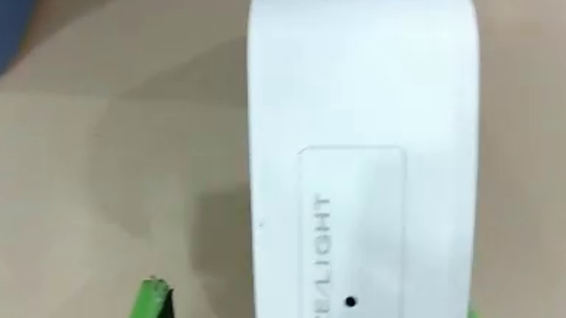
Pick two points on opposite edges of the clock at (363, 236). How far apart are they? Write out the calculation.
Real span ≈ 4.6 cm
Opposite edges: (252, 236), (473, 236)
Apparent span = 473 - 252 = 221 px
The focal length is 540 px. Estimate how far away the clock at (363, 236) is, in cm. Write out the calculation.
Depth = focal length · real span / apparent span = 540 · 4.6 / 221 = 11.2 cm
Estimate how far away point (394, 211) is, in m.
0.107
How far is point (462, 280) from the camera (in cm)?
10.9
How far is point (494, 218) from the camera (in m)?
0.179
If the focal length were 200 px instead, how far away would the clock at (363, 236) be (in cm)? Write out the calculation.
Depth = focal length · real span / apparent span = 200 · 4.6 / 221 = 4.2 cm
